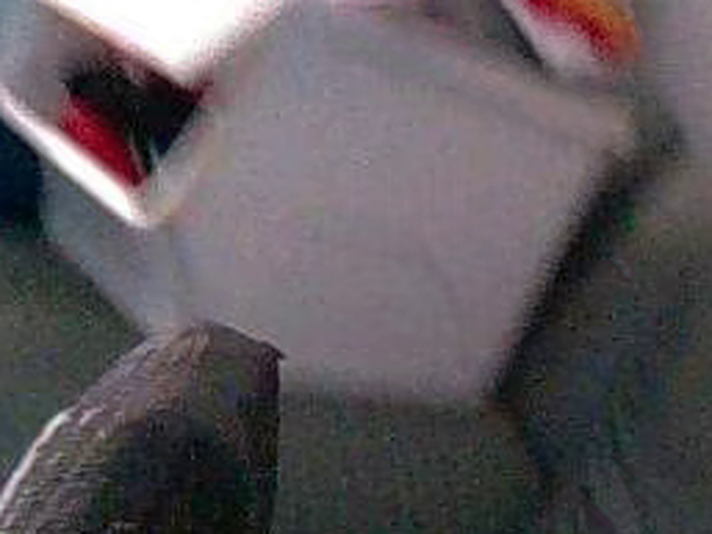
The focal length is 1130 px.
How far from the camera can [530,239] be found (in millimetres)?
884

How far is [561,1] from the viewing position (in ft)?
3.580

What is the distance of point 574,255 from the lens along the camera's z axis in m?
0.950

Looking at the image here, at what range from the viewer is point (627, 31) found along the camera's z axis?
1133 millimetres

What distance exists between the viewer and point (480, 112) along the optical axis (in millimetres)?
817

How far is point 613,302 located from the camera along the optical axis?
91.2 cm

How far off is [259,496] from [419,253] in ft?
2.461

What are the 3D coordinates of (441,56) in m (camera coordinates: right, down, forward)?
(0.061, -0.148, 0.784)

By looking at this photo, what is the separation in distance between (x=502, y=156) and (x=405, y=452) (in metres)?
0.236

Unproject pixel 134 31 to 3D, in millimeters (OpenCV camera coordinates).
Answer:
(-142, -153, 754)

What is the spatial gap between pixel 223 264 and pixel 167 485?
692 millimetres

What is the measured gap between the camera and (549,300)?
943 mm

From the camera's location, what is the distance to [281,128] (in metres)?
0.740

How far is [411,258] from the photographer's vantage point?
2.742ft

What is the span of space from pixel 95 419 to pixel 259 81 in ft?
2.145

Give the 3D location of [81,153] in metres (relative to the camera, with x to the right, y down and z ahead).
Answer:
(-0.201, -0.084, 0.862)

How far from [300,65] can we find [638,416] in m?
0.361

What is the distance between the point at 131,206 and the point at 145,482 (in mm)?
679
